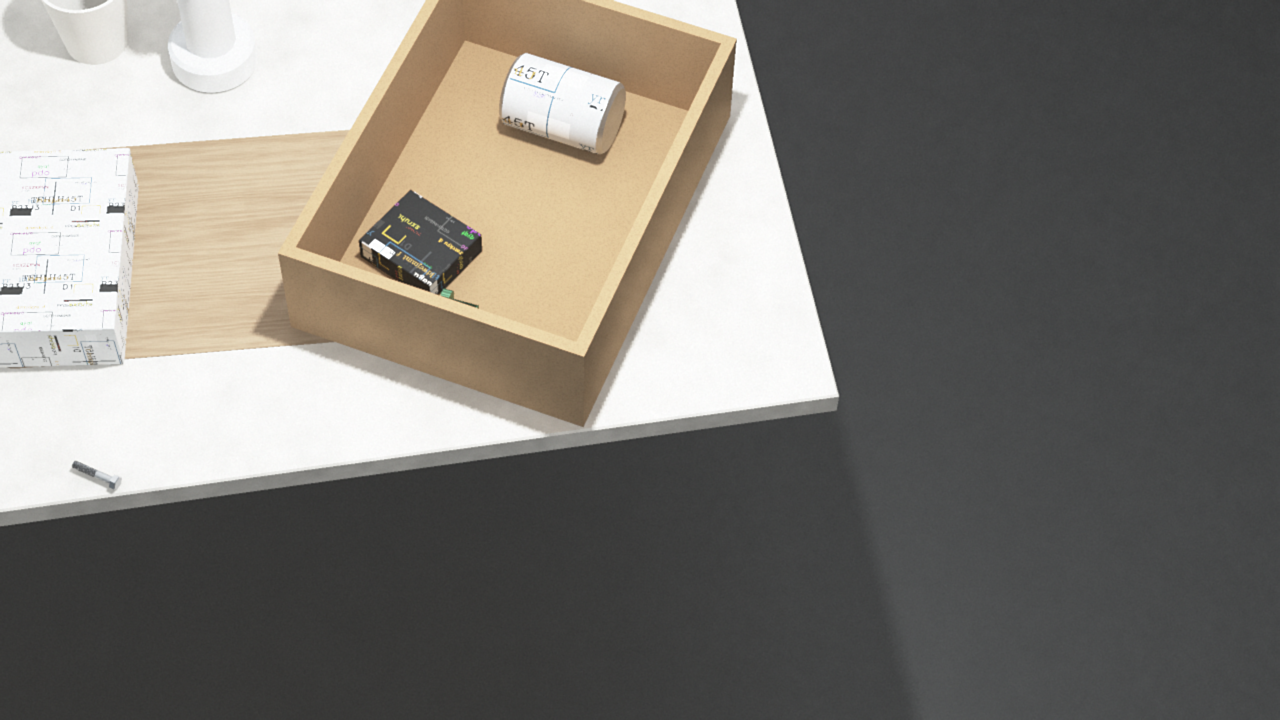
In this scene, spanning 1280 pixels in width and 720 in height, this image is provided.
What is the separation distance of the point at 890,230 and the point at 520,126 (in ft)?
2.806

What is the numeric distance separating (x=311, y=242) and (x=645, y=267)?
1.028 feet

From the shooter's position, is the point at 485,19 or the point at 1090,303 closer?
the point at 485,19

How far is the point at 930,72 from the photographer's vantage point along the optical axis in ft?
10.604

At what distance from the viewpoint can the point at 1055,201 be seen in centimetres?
311.6

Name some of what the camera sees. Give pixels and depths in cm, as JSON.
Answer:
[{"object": "box", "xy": [420, 244], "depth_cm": 227.3}, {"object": "can", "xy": [562, 103], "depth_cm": 232.4}]

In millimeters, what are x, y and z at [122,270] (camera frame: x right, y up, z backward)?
(-488, 84, -2234)

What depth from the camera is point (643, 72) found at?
93.93 inches

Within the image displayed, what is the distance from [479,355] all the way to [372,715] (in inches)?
26.86

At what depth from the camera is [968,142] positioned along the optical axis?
10.391 ft

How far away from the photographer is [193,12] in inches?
91.88

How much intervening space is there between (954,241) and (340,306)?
1124 millimetres

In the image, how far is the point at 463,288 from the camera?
2.282m

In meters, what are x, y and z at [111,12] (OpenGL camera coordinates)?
(-0.527, 0.347, -2.365)

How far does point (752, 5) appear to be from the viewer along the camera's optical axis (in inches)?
129.56

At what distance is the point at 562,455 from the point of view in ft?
9.469

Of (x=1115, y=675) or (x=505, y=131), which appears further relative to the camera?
(x=1115, y=675)

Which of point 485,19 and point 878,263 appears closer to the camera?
point 485,19
